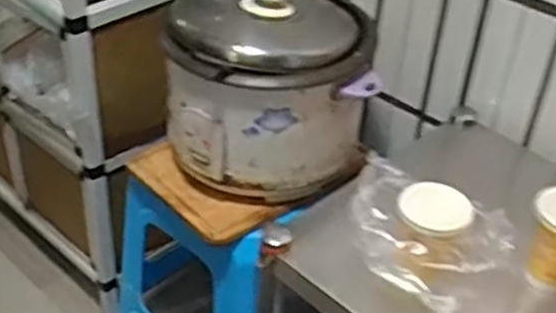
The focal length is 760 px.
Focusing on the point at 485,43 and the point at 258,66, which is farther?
the point at 485,43

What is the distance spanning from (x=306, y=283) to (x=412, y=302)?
0.12 metres

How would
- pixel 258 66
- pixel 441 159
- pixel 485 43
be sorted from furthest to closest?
pixel 441 159 → pixel 485 43 → pixel 258 66

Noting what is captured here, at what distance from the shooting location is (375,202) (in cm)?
83.8

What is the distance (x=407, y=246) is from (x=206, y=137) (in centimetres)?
34.1

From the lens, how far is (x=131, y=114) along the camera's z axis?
4.230 feet

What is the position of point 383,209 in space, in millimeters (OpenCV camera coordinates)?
(113, 57, 821)

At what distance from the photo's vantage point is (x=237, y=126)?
1.00m

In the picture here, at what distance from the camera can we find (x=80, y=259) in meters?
1.50

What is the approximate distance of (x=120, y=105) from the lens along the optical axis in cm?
127.8

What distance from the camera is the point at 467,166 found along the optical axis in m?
1.21

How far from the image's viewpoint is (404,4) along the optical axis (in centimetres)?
116.9

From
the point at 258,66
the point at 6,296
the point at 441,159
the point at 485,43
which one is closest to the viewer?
the point at 258,66

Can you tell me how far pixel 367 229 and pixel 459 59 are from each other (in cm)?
42.2

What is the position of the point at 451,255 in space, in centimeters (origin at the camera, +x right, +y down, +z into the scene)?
(17.8, 10.2, 79.1)

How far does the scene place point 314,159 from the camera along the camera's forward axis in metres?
1.03

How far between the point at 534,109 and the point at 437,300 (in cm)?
39.8

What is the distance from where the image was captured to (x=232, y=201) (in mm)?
1099

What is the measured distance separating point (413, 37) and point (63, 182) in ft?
2.35

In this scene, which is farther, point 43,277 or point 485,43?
point 43,277

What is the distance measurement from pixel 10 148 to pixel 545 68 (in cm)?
100.1

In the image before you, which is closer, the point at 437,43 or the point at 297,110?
the point at 297,110

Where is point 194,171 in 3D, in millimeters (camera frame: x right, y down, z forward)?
(-118, 21, 1072)
